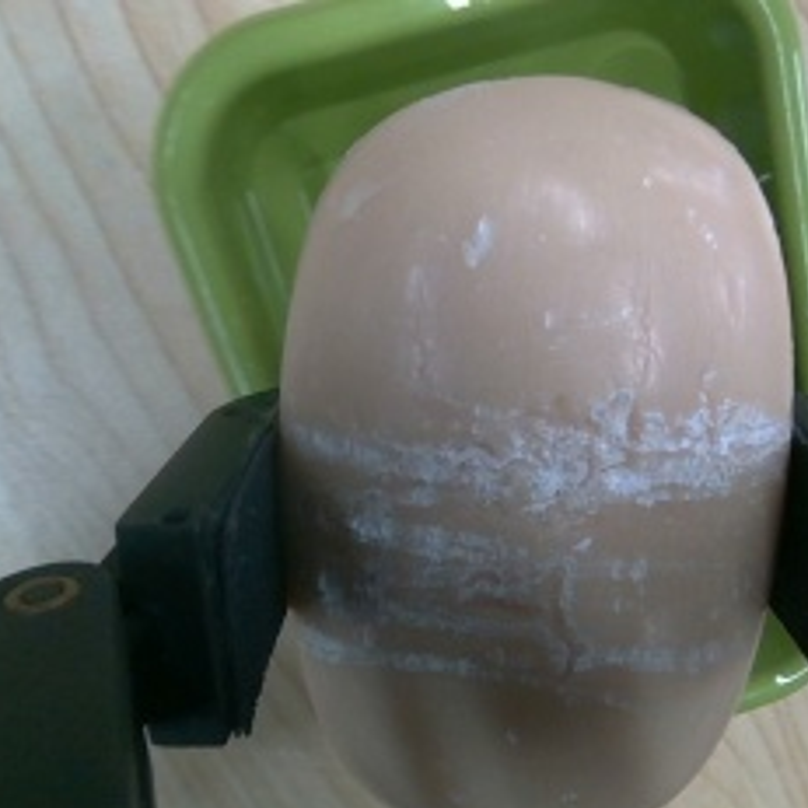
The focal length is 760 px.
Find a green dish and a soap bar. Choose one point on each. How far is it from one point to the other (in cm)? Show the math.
Green dish: pixel (285, 89), depth ~ 10.6 cm
Soap bar: pixel (536, 383), depth ~ 7.1 cm
Offset in the image plane ~ 5.3 cm
Depth offset = 10.6 - 7.1 = 3.5 cm
Distance = sqrt(offset in the image plane**2 + depth offset**2) = sqrt(5.3**2 + 3.5**2) = 6.4 cm
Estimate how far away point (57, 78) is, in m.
0.13
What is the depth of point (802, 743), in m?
0.19
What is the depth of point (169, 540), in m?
0.07
